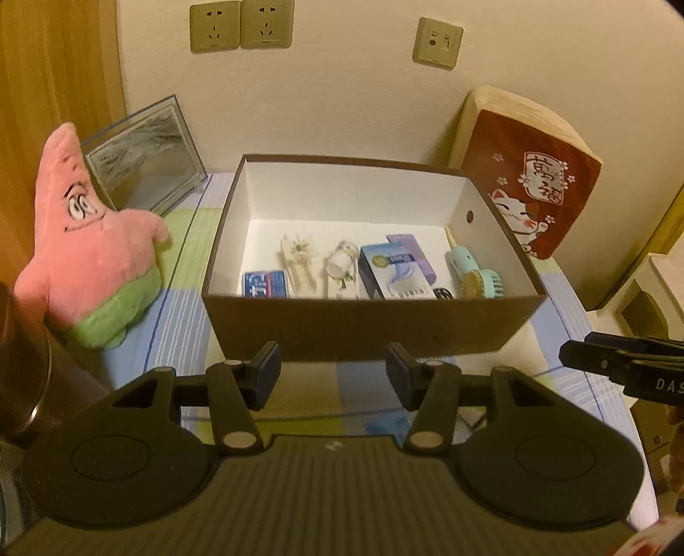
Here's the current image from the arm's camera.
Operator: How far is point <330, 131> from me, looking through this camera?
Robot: 55.3 centimeters.
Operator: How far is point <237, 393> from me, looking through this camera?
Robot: 8.2 centimeters.
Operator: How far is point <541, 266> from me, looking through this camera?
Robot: 49.3 centimeters.
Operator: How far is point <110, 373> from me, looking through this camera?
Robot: 29.0 centimeters.
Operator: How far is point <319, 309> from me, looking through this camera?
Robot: 26.1 centimeters.
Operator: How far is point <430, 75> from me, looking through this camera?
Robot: 48.2 centimeters.
